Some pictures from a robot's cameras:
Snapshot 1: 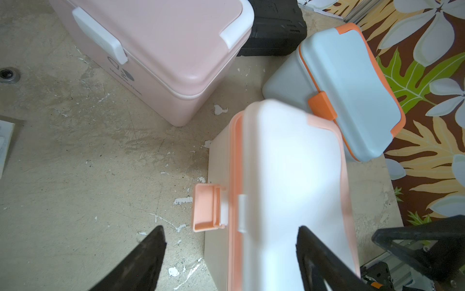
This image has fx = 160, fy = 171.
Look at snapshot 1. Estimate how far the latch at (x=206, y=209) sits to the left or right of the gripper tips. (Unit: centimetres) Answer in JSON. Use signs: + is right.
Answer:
{"right_cm": -2.6}
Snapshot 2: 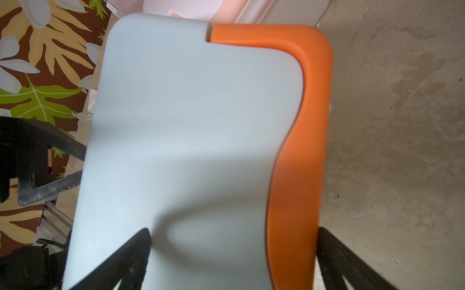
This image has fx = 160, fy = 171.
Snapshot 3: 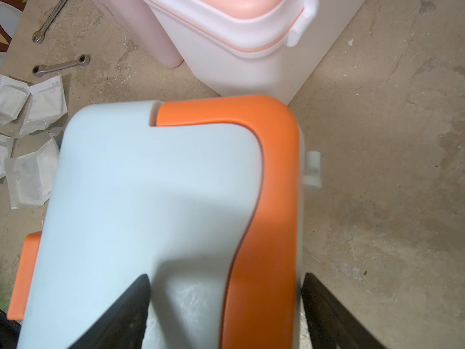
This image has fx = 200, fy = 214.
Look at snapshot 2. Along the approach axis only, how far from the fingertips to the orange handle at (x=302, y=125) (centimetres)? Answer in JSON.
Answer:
{"value_cm": 1.9}
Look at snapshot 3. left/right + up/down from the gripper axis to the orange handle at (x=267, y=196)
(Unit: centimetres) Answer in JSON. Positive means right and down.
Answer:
{"right_cm": 1.9, "down_cm": -4.0}
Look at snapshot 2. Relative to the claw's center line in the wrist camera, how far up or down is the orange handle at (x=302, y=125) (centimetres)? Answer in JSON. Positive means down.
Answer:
{"down_cm": -5.8}
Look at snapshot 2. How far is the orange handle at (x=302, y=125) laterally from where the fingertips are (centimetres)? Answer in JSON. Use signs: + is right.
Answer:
{"right_cm": 3.7}
